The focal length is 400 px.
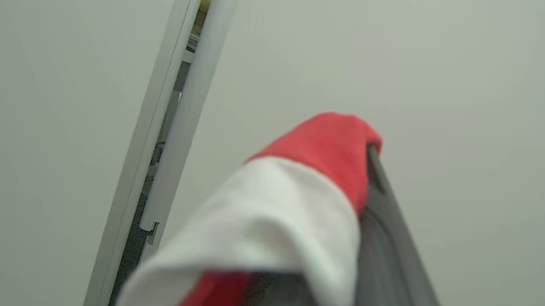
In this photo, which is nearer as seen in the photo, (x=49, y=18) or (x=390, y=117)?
(x=49, y=18)

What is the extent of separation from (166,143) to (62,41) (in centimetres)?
18.5

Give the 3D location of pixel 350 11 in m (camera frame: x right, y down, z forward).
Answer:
(0.130, -0.240, 0.633)

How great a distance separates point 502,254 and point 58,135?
37.27 inches

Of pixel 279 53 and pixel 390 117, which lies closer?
pixel 279 53

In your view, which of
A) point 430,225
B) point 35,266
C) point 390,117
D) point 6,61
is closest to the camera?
point 6,61

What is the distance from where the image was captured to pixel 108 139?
0.576 m

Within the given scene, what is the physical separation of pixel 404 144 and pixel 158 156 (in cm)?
43.6

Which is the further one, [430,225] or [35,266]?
[430,225]

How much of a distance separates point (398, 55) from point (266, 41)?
25.0 cm

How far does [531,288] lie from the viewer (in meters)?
0.975

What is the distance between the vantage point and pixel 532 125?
846 mm

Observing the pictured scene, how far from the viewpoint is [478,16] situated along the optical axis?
71.8 centimetres

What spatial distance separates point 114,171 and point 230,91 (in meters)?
0.193

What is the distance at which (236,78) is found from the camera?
0.607m

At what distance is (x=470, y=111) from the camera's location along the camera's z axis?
771 mm

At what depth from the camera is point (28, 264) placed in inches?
22.78

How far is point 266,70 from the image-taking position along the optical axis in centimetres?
61.8

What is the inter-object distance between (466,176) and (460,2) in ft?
1.215

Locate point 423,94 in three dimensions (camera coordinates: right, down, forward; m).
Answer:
(0.293, -0.113, 0.722)

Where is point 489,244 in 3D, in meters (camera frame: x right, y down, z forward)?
(0.510, 0.222, 0.878)

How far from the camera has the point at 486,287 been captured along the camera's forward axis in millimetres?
905

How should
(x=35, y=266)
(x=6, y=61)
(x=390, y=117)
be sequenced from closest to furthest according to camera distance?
(x=6, y=61), (x=35, y=266), (x=390, y=117)
